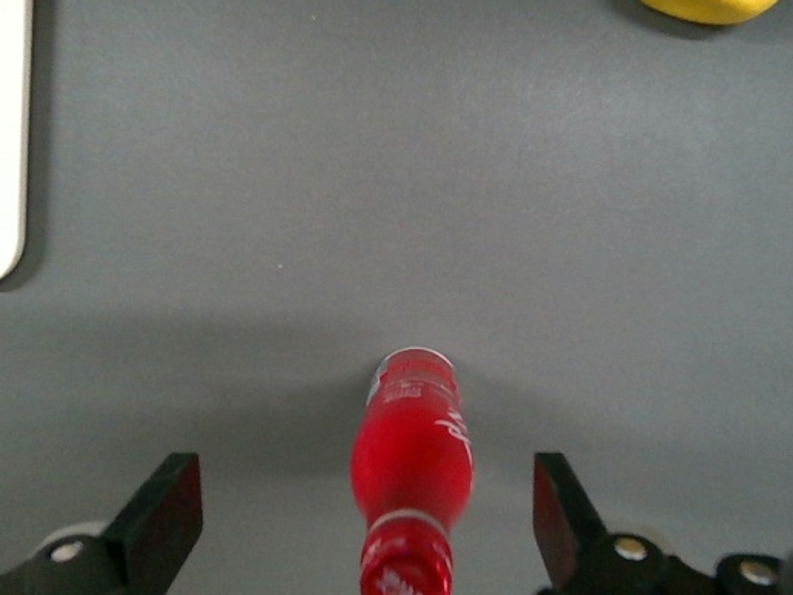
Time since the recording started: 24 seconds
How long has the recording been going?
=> 24 seconds
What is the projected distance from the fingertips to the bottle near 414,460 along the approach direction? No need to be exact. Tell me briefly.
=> About 6 cm.
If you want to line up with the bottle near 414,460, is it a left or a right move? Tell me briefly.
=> Right, that's it.
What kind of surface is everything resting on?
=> A plain grey, flat surface
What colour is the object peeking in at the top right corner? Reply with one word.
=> Yellow
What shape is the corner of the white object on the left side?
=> Rounded
